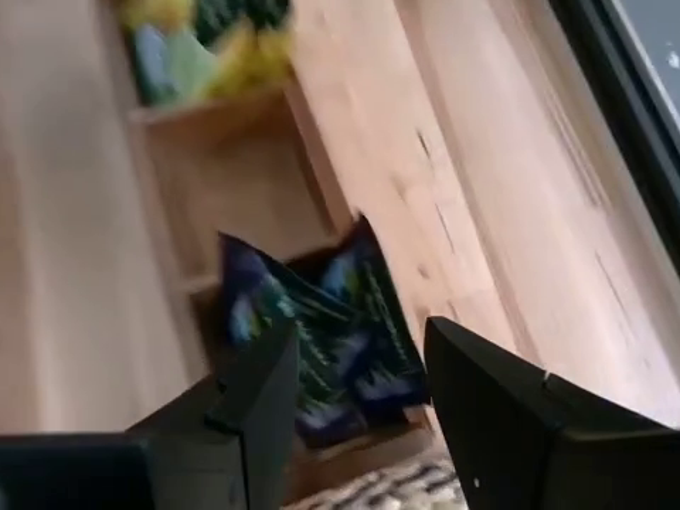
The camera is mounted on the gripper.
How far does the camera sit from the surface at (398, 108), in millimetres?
The surface at (398, 108) sits about 259 millimetres away.
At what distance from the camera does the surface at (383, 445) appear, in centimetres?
I'd say 15.2 centimetres.
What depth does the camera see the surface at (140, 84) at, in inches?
Around 8.1 inches.
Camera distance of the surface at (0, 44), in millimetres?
Depth: 252 millimetres.
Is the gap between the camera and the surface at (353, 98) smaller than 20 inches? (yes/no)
Yes
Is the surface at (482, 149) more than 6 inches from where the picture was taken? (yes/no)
Yes
